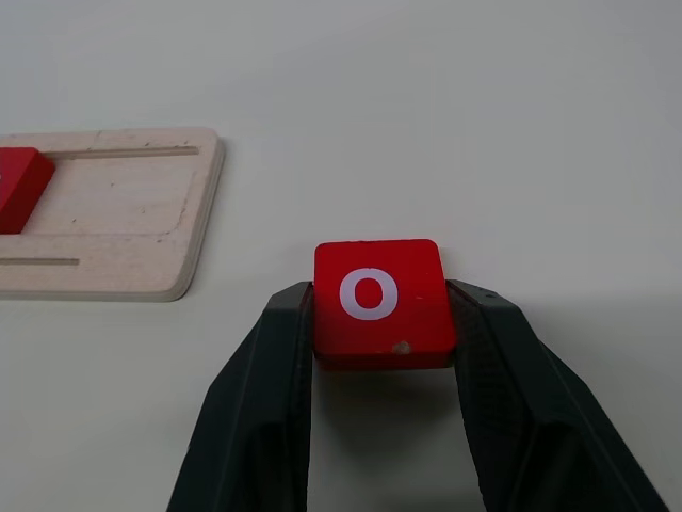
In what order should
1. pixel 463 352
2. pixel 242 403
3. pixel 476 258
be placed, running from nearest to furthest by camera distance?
pixel 242 403 < pixel 463 352 < pixel 476 258

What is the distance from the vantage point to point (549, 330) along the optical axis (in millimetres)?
100

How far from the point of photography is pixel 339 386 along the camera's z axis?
101 mm

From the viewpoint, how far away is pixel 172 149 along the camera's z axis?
0.455 feet

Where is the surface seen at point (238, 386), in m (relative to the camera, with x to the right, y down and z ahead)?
(-0.015, 0.020, 0.064)

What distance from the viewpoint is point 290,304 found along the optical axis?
8.1cm

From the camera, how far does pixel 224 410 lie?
0.06 m

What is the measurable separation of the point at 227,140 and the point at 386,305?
0.09 m

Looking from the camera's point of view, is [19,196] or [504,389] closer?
[504,389]

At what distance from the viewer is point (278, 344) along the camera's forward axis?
6.9 centimetres

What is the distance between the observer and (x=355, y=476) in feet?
0.29

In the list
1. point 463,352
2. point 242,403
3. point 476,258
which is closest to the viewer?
point 242,403

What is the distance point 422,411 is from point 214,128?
0.366 feet

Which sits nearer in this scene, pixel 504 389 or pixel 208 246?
pixel 504 389

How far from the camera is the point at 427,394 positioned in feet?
0.32

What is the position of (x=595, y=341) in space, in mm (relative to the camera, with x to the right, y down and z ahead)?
(61, 20, 97)

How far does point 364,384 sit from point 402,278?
1.08 inches

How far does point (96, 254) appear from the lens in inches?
4.71

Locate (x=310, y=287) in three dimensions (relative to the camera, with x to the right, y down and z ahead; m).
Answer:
(-0.006, 0.007, 0.095)

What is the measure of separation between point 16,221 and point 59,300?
0.112ft

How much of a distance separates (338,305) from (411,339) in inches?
0.68

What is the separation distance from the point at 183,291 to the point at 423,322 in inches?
2.55

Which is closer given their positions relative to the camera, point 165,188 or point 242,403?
point 242,403
